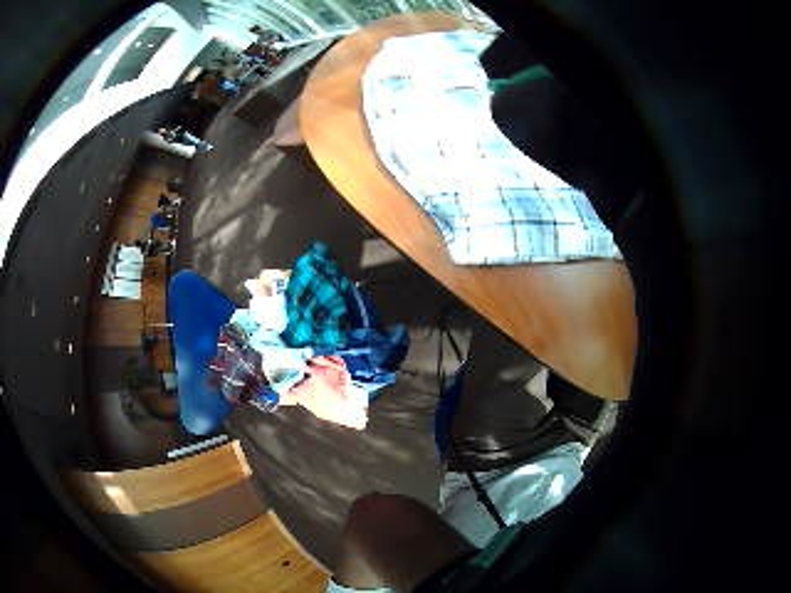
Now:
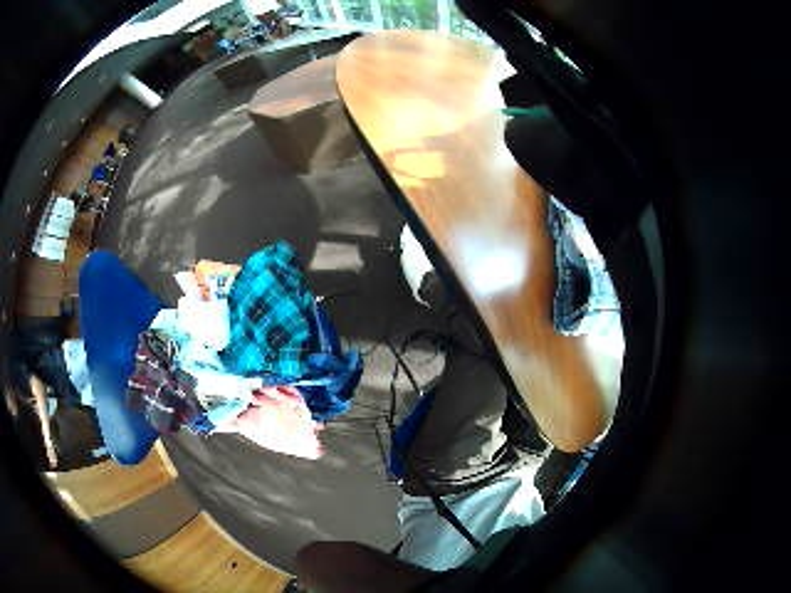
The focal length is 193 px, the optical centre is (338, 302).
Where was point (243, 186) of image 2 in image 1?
[291, 208]
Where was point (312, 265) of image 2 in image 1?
[363, 263]
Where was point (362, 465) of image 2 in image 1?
[426, 459]
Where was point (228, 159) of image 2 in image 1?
[272, 188]
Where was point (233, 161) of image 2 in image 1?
[277, 189]
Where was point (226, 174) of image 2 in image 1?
[274, 201]
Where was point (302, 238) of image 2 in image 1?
[350, 242]
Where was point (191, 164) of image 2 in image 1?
[244, 199]
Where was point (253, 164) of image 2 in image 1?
[296, 188]
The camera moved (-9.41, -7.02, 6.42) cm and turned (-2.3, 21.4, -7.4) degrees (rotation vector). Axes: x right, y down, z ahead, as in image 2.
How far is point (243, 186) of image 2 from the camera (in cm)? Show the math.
Same point in image 1: (291, 208)
Lens distortion: too large to triangulate
Depth by eye ≈ 104.8 cm
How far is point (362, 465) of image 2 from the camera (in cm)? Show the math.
Same point in image 1: (426, 459)
Lens distortion: too large to triangulate
Depth by eye ≈ 89.7 cm
